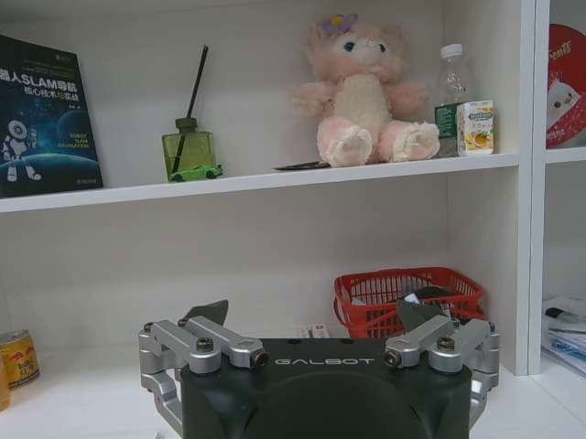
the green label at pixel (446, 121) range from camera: 0.587 meters
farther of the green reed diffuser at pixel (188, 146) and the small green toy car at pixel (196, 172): the green reed diffuser
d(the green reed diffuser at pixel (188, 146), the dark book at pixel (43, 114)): 0.243 meters
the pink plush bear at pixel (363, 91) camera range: 0.599 meters
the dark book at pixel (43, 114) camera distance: 0.615 meters
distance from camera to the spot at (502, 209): 0.553 meters
